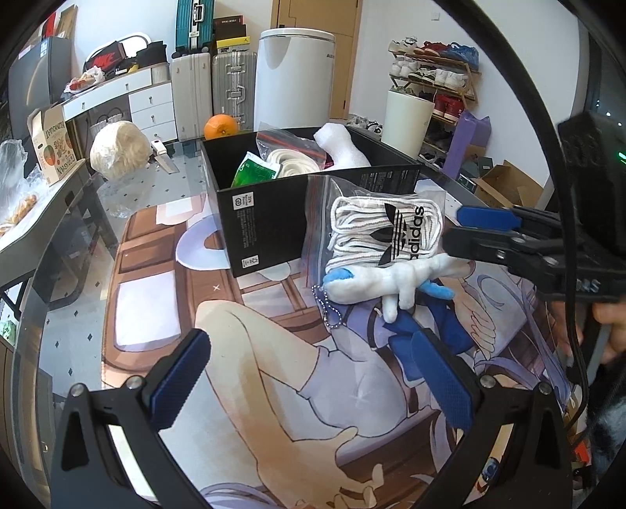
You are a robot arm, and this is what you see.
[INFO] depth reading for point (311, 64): 28.6 cm
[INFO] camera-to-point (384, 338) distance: 15.1 cm
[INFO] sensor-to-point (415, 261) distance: 15.5 cm
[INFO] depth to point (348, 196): 15.2 cm
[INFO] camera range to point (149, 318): 14.1 cm
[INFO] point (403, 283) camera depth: 14.7 cm
